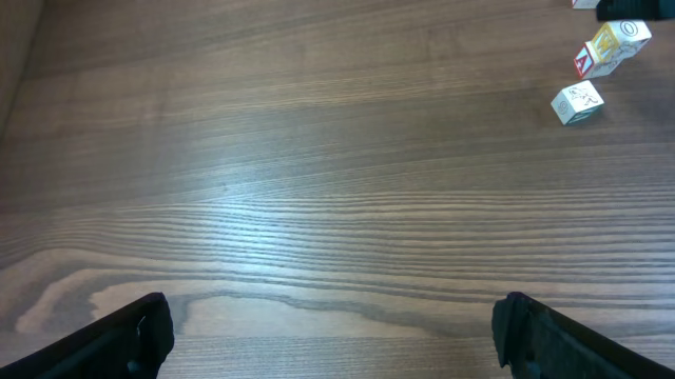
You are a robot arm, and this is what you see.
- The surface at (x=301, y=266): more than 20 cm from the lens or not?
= yep
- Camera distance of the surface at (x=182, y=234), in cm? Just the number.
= 41.3
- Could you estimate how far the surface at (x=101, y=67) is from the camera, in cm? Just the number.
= 52.4
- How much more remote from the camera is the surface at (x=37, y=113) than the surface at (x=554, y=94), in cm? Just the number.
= 13.4
